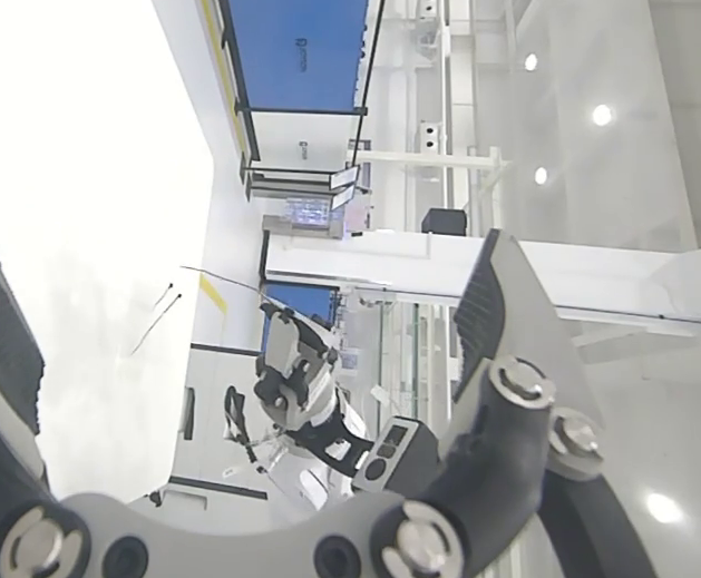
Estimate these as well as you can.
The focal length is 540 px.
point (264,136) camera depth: 13 ft
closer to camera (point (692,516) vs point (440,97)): point (692,516)
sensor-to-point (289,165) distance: 14 ft
